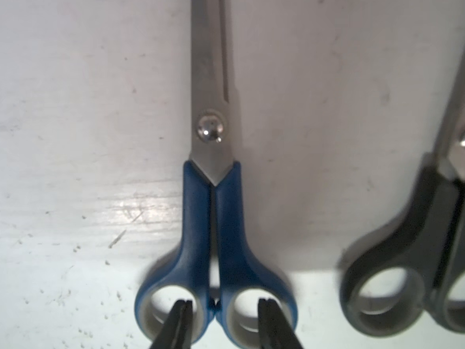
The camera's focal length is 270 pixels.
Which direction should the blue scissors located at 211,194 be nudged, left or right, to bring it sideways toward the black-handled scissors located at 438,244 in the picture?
right
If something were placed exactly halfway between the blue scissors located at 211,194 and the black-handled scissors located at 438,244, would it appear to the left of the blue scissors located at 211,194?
no
